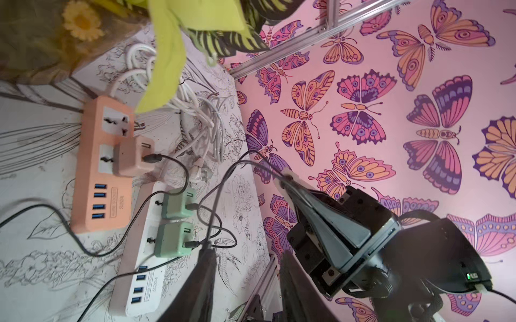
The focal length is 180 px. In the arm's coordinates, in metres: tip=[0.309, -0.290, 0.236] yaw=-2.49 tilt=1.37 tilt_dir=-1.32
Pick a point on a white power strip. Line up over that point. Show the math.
White power strip: pixel (137, 292)
Going straight down, the gripper lands at: (44, 281)
Offset right in the picture ≈ 0.081 m
Offset up in the picture ≈ -0.005 m
Picture right, in the arm's axes = (cos(yaw), sin(yaw)) = (cos(-2.49), sin(-2.49)) = (-0.795, -0.606)
Picture up, in the arm's axes = (-sin(yaw), cos(yaw)) = (0.606, -0.795)
Move = offset right × picture right + offset up × picture up = 0.081 × (-0.795, -0.606) + (-0.005) × (0.606, -0.795) = (-0.067, -0.045) m
Goal = tip + move = (0.309, -0.290) + (-0.067, -0.045) = (0.242, -0.335) m
Length of the move = √((-0.067)² + (-0.045)²) = 0.081 m
Lined up already (within 0.02 m)? 0.081 ≥ 0.02, so no
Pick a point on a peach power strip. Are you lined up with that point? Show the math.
Peach power strip: pixel (101, 210)
Going straight down, the gripper lands at: (44, 281)
Offset right in the picture ≈ 0.004 m
Offset up in the picture ≈ 0.063 m
Picture right, in the arm's axes = (cos(yaw), sin(yaw)) = (cos(-2.49), sin(-2.49)) = (-0.795, -0.606)
Picture up, in the arm's axes = (-sin(yaw), cos(yaw)) = (0.606, -0.795)
Move = offset right × picture right + offset up × picture up = 0.004 × (-0.795, -0.606) + 0.063 × (0.606, -0.795) = (0.035, -0.053) m
Goal = tip + move = (0.309, -0.290) + (0.035, -0.053) = (0.344, -0.343) m
Length of the move = √(0.035² + (-0.053)²) = 0.064 m
Lined up (within 0.02 m)? 0.064 ≥ 0.02, so no
